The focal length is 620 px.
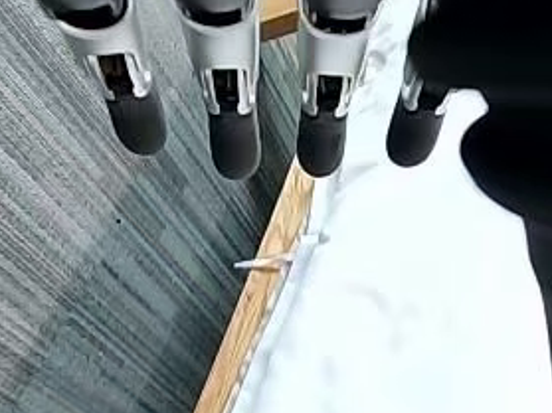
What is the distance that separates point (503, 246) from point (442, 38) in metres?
0.581

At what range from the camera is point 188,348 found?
1055mm

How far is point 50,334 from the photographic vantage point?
0.836 metres

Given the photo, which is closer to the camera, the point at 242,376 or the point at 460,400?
the point at 460,400

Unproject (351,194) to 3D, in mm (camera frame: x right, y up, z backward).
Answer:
(87, 13, -718)

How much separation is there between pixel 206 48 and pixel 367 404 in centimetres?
42.2

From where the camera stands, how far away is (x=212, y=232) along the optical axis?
3.796 feet

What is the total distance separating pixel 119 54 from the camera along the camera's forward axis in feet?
0.461

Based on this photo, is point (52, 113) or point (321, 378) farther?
point (52, 113)

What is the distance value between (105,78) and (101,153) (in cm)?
84.0

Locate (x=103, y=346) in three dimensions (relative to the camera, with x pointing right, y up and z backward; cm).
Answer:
(-25.0, -20.6, -90.6)

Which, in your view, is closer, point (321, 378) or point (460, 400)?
point (460, 400)

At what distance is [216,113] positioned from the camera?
0.584ft

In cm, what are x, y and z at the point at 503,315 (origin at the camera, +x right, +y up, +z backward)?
(21.3, -10.1, -55.5)

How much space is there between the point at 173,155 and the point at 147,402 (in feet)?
1.361

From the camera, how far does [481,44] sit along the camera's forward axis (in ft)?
0.209

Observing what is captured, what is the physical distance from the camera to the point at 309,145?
18.6 centimetres

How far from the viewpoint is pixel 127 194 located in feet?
3.246

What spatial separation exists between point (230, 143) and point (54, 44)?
81.4 centimetres

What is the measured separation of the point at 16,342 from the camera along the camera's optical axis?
795mm

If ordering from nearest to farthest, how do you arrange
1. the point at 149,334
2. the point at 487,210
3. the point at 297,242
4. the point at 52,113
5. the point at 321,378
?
the point at 321,378
the point at 487,210
the point at 297,242
the point at 52,113
the point at 149,334

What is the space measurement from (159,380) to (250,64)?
90.0 centimetres

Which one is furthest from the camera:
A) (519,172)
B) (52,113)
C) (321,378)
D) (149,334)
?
(149,334)
